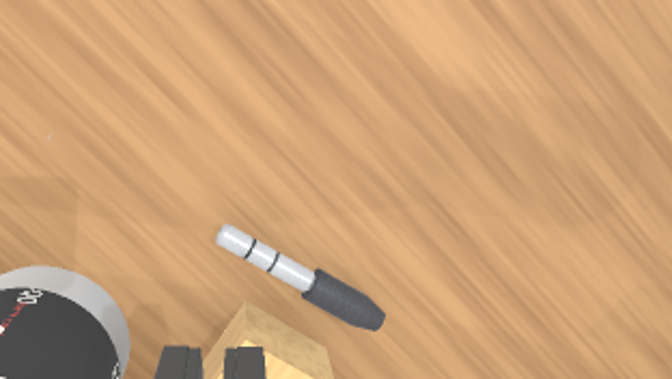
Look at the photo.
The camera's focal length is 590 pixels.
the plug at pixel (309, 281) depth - 0.164 m
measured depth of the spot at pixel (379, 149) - 0.165 m
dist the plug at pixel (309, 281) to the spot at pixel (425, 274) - 0.036 m
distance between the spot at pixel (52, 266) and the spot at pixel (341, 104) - 0.093 m
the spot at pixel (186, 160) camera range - 0.158 m
